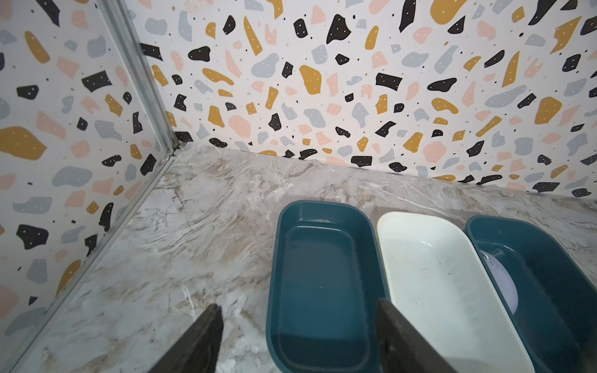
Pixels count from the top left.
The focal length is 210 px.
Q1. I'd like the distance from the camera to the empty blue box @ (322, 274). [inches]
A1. 14.2in

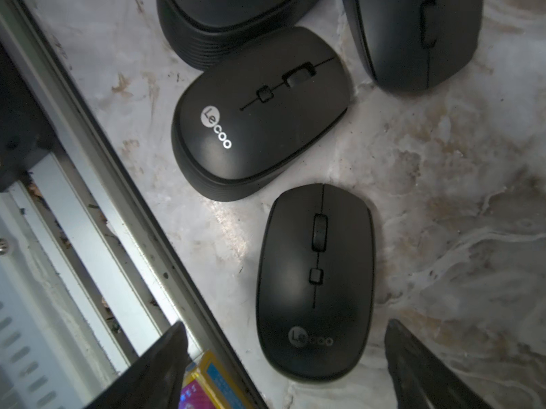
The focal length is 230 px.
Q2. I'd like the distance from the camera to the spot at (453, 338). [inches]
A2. 4.9in

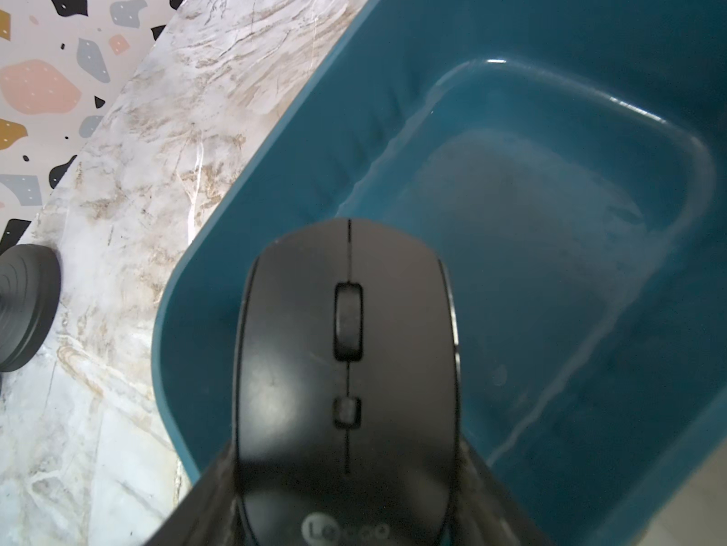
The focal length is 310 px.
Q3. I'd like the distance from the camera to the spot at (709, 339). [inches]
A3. 4.0in

